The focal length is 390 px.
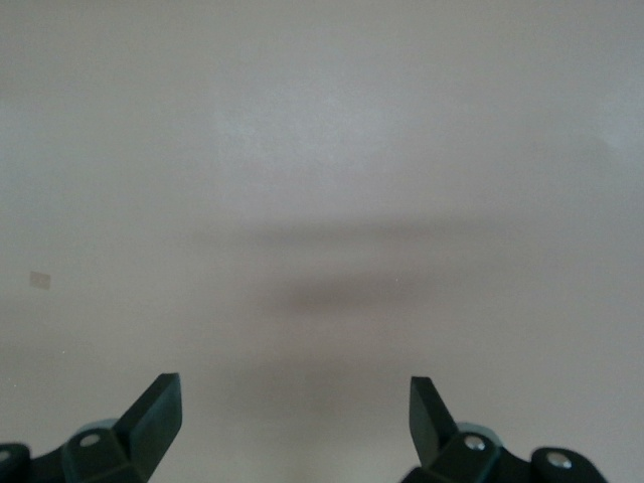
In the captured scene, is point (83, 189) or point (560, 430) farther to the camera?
point (560, 430)

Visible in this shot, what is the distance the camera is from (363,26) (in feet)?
1.690

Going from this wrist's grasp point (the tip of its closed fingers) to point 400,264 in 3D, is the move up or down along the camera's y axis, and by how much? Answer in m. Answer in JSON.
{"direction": "up", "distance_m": 0.029}

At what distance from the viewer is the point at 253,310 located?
58.0 centimetres

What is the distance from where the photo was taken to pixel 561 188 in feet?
1.809

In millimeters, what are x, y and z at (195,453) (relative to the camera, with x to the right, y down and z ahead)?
(-207, 338, 620)

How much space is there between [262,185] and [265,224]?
2.20 inches

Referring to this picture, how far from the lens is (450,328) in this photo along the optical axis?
1.921ft

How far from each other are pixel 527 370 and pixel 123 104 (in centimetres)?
71.0

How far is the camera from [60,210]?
1.824 ft

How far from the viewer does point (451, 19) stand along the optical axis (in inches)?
20.22

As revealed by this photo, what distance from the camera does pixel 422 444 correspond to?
0.414ft

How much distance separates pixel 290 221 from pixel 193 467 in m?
0.431

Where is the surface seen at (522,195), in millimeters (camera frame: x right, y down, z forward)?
(283, -68, 553)

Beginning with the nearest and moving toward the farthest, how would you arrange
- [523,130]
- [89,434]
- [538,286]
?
[89,434] → [523,130] → [538,286]

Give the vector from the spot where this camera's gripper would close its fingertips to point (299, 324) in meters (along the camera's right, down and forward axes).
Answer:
(-0.027, 0.062, 0.420)

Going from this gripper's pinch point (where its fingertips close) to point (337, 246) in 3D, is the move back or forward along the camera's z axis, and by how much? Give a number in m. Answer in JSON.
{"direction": "forward", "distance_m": 0.401}

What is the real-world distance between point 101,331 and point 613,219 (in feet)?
2.545

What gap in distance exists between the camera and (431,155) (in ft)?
1.783

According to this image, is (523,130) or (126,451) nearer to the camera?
(126,451)

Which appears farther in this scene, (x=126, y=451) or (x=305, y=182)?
(x=305, y=182)

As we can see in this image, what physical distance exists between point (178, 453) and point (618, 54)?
87.0cm

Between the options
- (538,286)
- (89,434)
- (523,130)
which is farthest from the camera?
(538,286)

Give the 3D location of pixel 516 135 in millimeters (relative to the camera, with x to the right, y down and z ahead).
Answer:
(268, -150, 539)

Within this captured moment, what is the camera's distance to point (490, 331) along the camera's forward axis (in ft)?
1.924

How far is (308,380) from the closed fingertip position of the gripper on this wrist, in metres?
0.462

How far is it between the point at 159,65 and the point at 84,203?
0.730 feet
